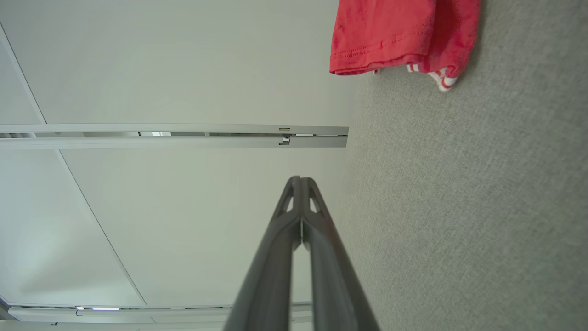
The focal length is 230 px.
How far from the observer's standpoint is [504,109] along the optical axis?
0.125 metres

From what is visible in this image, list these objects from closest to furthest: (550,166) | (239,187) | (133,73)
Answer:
(550,166), (133,73), (239,187)

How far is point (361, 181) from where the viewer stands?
0.340 m

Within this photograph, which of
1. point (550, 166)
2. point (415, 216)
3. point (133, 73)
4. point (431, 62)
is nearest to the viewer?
point (550, 166)

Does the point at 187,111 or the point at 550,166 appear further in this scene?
the point at 187,111

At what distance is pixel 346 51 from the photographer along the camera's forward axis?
8.86 inches

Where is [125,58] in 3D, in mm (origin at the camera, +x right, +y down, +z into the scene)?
(-386, -244, 500)

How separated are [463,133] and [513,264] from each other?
84mm

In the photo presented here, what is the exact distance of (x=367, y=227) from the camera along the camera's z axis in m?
0.316

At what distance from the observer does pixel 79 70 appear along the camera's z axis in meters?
0.503

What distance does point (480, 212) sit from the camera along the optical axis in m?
0.141

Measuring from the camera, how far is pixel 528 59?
111mm

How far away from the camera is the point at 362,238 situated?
1.099ft

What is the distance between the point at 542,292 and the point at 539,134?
80mm

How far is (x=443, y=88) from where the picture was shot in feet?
0.532

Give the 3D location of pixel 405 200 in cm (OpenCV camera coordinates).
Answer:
(10.8, 3.4, 22.1)

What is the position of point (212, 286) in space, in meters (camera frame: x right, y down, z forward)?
(-0.307, 0.456, 0.845)

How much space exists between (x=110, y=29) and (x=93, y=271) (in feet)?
2.596

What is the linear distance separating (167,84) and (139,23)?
0.133 m

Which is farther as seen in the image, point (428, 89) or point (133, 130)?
point (133, 130)

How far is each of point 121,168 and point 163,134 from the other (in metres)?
0.168

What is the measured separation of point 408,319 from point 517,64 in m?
0.230
